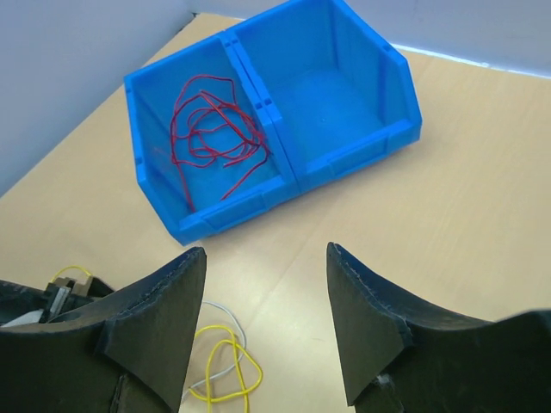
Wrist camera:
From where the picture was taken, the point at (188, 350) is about 120 mm away.
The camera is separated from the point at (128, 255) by 442 mm.
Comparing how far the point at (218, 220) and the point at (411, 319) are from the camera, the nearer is the point at (411, 319).
